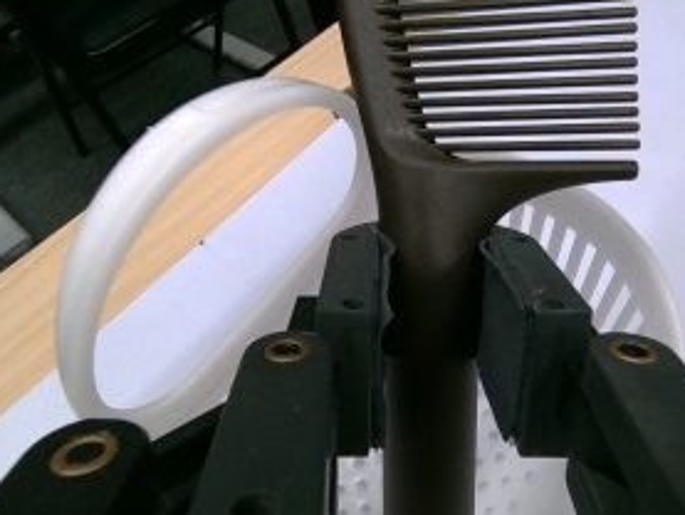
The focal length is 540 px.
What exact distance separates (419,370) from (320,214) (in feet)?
0.57

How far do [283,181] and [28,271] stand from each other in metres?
0.15

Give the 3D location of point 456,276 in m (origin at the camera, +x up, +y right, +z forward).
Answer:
(-0.003, 0.021, 0.096)

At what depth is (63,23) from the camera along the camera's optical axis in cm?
92.1

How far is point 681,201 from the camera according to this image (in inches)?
9.27

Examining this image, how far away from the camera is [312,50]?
37.4 cm

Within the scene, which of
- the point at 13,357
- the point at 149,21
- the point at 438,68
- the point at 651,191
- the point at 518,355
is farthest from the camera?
the point at 149,21

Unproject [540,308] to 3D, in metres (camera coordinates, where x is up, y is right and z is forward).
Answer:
(-0.007, 0.028, 0.075)

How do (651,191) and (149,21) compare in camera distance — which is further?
(149,21)

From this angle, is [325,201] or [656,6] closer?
[325,201]

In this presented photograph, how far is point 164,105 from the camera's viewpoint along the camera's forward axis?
1.47 metres

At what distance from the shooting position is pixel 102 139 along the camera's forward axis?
1435 mm

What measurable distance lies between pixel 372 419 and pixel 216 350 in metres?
0.15

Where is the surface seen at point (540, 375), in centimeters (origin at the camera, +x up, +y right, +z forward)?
(-1.7, 2.9, 7.6)

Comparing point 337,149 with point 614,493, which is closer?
point 614,493

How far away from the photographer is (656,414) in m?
0.06

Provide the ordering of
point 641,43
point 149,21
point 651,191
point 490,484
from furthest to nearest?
point 149,21 → point 641,43 → point 651,191 → point 490,484

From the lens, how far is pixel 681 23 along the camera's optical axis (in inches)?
12.38

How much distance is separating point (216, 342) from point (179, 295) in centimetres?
3.2

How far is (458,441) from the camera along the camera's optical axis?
10.1cm

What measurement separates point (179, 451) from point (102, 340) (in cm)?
19.8

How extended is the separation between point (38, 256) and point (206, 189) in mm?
109

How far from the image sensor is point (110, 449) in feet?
0.21
